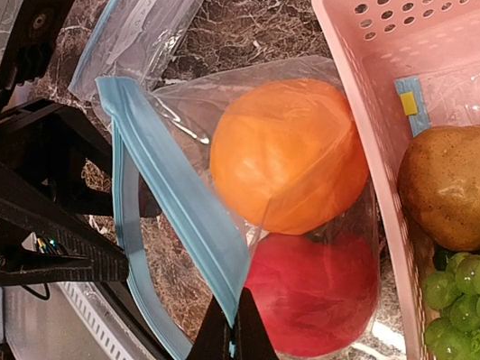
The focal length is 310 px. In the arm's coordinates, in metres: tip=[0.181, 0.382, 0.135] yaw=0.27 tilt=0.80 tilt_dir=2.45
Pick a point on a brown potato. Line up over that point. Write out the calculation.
Brown potato: pixel (463, 175)
Going straight down, the gripper lands at: (276, 277)
Gap right in the picture ≈ 0.085 m
Gap up in the picture ≈ 0.040 m
Picture right, in the arm's axes = (cos(yaw), sin(yaw)) = (cos(0.27), sin(0.27)) = (0.964, 0.267)
Picture up, in the arm's axes = (-sin(yaw), cos(yaw)) = (-0.267, 0.964)
Move = gap right × picture right + gap up × picture up = 0.085 × (0.964, 0.267) + 0.040 × (-0.267, 0.964) = (0.071, 0.061) m
New position = tip + move = (0.181, 0.382) + (0.071, 0.061) = (0.252, 0.443) m
Distance to move = √(0.071² + 0.061²) = 0.094 m
Lined up to begin with (within 0.02 m)? 0.094 ≥ 0.02, so no
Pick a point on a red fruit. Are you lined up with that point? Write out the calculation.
Red fruit: pixel (315, 290)
Going straight down, the gripper lands at: (276, 277)
Gap right in the picture ≈ 0.016 m
Gap up in the picture ≈ -0.007 m
Picture right, in the arm's axes = (cos(yaw), sin(yaw)) = (cos(0.27), sin(0.27)) = (0.964, 0.267)
Picture up, in the arm's axes = (-sin(yaw), cos(yaw)) = (-0.267, 0.964)
Move = gap right × picture right + gap up × picture up = 0.016 × (0.964, 0.267) + (-0.007) × (-0.267, 0.964) = (0.017, -0.002) m
New position = tip + move = (0.181, 0.382) + (0.017, -0.002) = (0.198, 0.380) m
Distance to move = √(0.017² + (-0.002)²) = 0.017 m
Lined up (within 0.02 m)? 0.017 < 0.02, so yes
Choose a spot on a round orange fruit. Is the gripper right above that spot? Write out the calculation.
Round orange fruit: pixel (289, 168)
Going straight down, the gripper lands at: (276, 277)
Gap right in the picture ≈ 0.009 m
Gap up in the picture ≈ 0.046 m
Picture right, in the arm's axes = (cos(yaw), sin(yaw)) = (cos(0.27), sin(0.27)) = (0.964, 0.267)
Picture up, in the arm's axes = (-sin(yaw), cos(yaw)) = (-0.267, 0.964)
Move = gap right × picture right + gap up × picture up = 0.009 × (0.964, 0.267) + 0.046 × (-0.267, 0.964) = (-0.004, 0.047) m
New position = tip + move = (0.181, 0.382) + (-0.004, 0.047) = (0.177, 0.429) m
Distance to move = √((-0.004)² + 0.047²) = 0.047 m
Lined up (within 0.02 m)? 0.047 ≥ 0.02, so no
